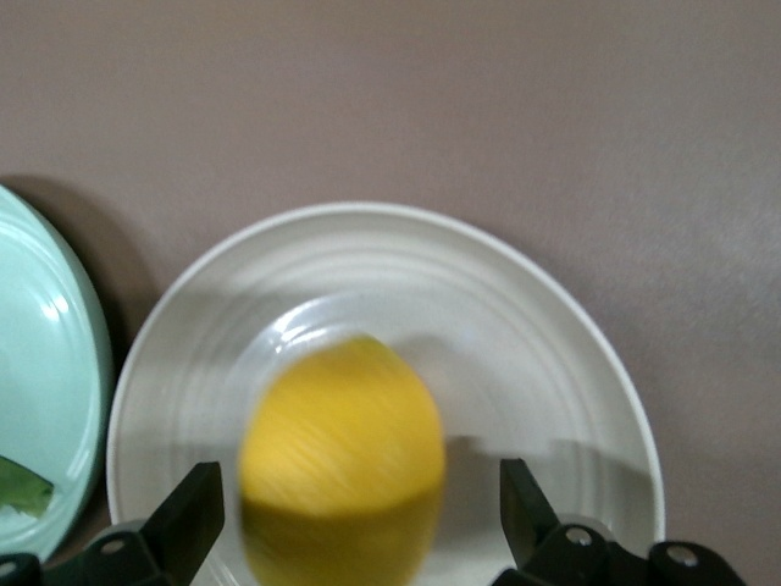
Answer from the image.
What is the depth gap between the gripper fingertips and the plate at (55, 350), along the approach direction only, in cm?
Counting only the direction the gripper points, the plate at (55, 350) is ahead of the jaw tips by 5.3 centimeters.
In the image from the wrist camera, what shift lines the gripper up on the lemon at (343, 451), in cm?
Relative to where the gripper currently aims, the lemon at (343, 451) lies 0.3 centimeters left and 2.0 centimeters up.
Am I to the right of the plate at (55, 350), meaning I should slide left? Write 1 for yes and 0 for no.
1
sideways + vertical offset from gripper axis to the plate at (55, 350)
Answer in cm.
Aligning the claw with the plate at (55, 350) in the tool frame takes 14.2 centimeters left and 2.9 centimeters up.
